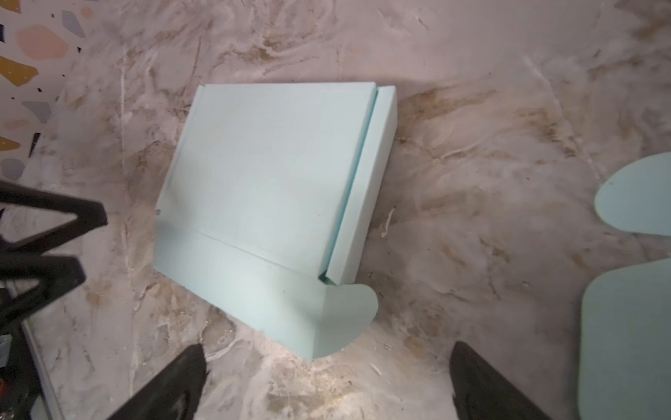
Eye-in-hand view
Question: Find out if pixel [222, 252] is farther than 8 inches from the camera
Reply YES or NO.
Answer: NO.

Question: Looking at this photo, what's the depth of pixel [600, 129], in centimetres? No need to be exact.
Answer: About 13 centimetres.

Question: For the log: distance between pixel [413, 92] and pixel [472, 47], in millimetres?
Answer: About 41 millimetres.

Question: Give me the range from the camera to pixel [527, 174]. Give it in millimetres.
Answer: About 139 millimetres.

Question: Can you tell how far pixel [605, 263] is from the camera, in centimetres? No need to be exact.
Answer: About 12 centimetres.

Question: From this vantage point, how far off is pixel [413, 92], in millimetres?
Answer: About 173 millimetres.

